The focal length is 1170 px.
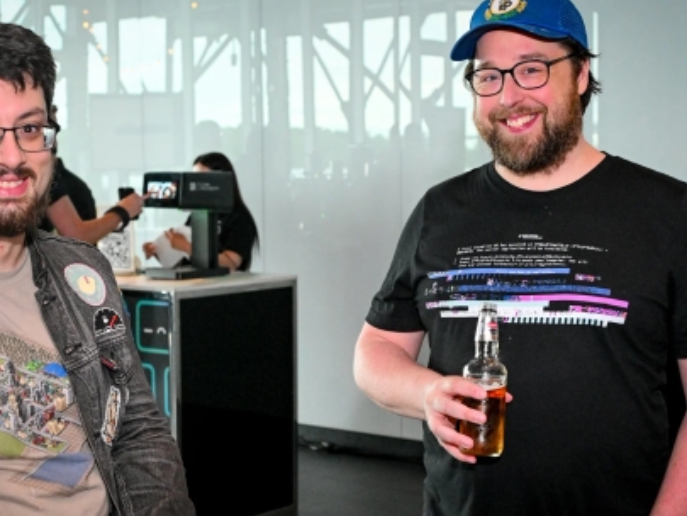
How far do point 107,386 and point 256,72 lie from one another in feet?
16.0

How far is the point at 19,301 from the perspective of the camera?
1967 mm

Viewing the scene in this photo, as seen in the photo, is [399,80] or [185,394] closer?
[185,394]

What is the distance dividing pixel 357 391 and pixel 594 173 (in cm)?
443

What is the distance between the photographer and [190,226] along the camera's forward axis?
17.3 feet

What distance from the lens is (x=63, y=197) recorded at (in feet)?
16.2

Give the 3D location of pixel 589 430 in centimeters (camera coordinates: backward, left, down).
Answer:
(-194, -40, 28)

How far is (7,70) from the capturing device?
1894 millimetres

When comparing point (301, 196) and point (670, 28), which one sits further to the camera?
point (301, 196)

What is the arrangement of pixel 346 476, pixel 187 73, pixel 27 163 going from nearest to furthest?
pixel 27 163, pixel 346 476, pixel 187 73

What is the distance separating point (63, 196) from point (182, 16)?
2.35m

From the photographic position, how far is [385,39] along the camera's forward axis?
620 cm

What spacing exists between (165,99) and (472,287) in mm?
5346

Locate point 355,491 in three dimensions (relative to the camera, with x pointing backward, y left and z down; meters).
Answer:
(-5.61, -0.06, 1.12)

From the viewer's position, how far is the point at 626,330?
194 centimetres

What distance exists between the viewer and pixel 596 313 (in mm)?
1941

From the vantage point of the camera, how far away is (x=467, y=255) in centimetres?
206

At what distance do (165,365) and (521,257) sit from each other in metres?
2.92

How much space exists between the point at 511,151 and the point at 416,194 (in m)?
4.08

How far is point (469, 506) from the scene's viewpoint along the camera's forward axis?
1983 millimetres

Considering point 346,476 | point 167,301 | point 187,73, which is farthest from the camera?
point 187,73

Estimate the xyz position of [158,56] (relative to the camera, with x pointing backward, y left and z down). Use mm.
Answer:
(-7123, 1132, -1232)

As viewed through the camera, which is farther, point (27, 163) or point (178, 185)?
point (178, 185)
